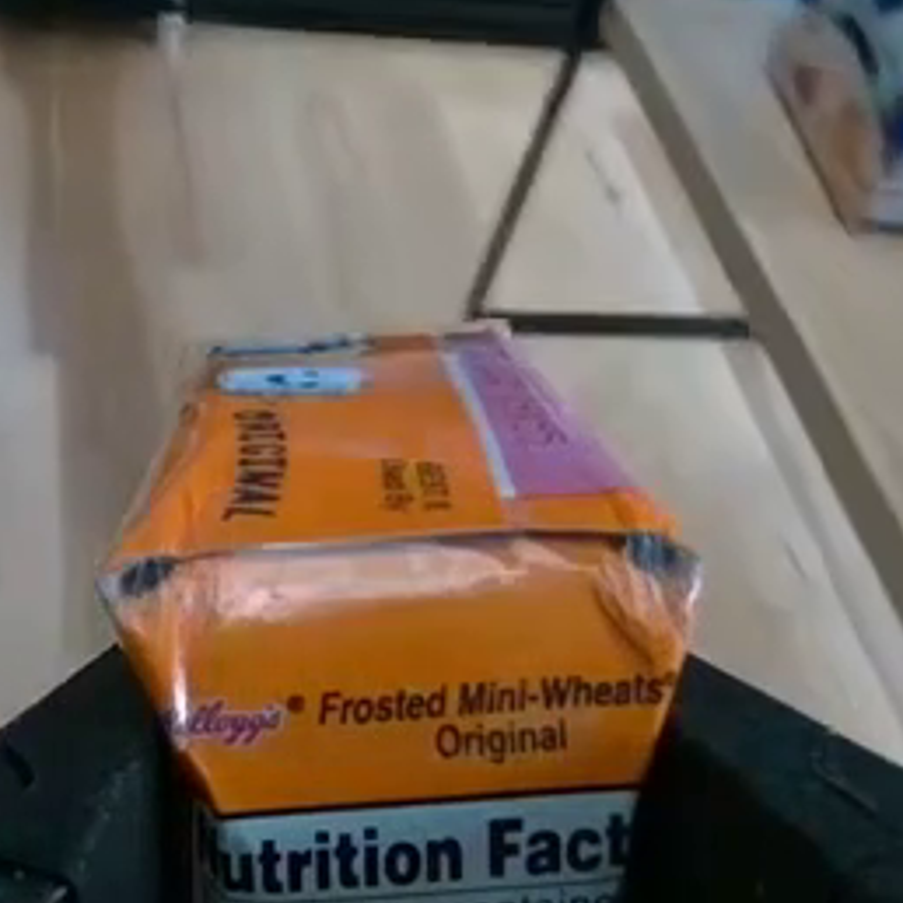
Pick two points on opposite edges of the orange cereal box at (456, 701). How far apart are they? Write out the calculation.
Real size ≈ 3.5 cm
Edges: (158, 707), (669, 697)
Apparent size = √((669 - 158)² + (707 - 697)²) = 511 px
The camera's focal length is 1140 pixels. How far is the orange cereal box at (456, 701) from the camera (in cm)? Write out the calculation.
Distance from the camera = focal length · real size / apparent size = 1140 · 3.5 / 511 = 7.8 cm
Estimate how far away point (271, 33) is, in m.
0.56
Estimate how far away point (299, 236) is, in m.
0.47
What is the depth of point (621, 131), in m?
0.56
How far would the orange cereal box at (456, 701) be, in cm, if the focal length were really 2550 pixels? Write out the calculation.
Distance from the camera = focal length · real size / apparent size = 2550 · 3.5 / 511 = 17.5 cm
